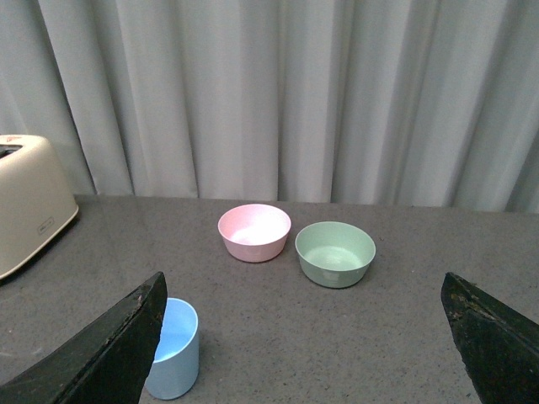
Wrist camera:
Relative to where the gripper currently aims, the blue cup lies 10.2 cm to the left and 23.2 cm down.
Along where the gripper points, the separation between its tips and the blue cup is 12.0 cm.
